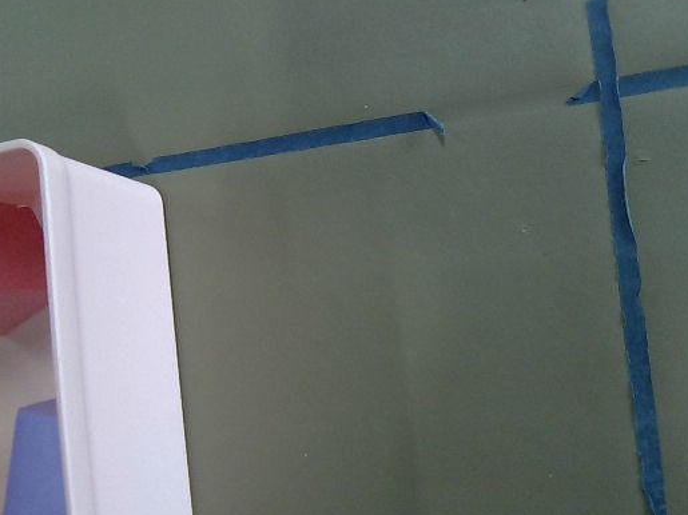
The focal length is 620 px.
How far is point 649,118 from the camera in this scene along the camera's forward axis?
0.293 m

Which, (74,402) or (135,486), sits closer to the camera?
(74,402)

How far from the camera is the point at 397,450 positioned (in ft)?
1.087

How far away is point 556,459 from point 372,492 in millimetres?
98

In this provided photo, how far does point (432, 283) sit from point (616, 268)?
90mm

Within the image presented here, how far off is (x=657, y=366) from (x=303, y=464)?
19.1 centimetres

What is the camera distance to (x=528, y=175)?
31.0 centimetres

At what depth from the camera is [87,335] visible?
0.288 m

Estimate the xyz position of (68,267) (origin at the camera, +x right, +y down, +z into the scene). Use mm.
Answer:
(-124, 4, 280)

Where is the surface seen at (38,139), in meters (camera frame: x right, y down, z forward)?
(-0.199, -0.077, 0.402)

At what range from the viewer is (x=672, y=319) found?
29.1 cm

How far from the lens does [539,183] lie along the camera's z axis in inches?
12.15

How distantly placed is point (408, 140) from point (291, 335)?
126 millimetres

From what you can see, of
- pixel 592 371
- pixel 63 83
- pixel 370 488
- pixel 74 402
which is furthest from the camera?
pixel 63 83

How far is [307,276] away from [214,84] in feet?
0.418

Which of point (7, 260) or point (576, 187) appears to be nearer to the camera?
point (576, 187)

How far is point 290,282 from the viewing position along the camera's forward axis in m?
0.349

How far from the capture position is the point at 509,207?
0.313 metres

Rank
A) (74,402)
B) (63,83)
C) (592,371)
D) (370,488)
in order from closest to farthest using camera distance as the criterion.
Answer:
1. (74,402)
2. (592,371)
3. (370,488)
4. (63,83)

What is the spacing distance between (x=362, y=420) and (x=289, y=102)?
0.182 metres

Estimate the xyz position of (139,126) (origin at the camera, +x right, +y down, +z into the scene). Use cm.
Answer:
(-12.5, -8.1, 37.9)

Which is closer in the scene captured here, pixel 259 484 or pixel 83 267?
pixel 83 267

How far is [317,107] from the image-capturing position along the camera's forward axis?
0.344m
